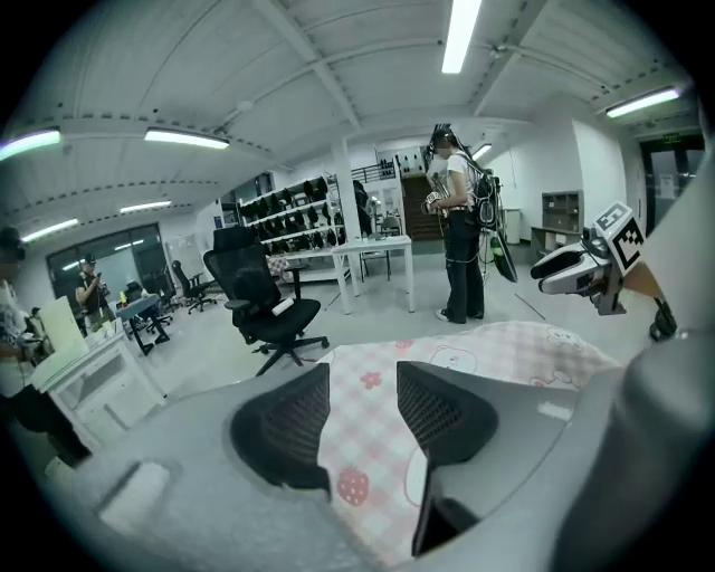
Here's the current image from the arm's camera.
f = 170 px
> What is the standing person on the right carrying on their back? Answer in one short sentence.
A backpack-like pack with cables is on the person's back.
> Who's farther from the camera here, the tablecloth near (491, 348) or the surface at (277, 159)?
The surface at (277, 159)
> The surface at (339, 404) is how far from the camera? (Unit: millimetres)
212 mm
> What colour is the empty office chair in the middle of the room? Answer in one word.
Black
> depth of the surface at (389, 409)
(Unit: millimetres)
196 mm
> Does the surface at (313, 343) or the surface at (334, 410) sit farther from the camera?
The surface at (313, 343)
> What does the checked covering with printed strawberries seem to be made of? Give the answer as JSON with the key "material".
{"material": "fabric"}
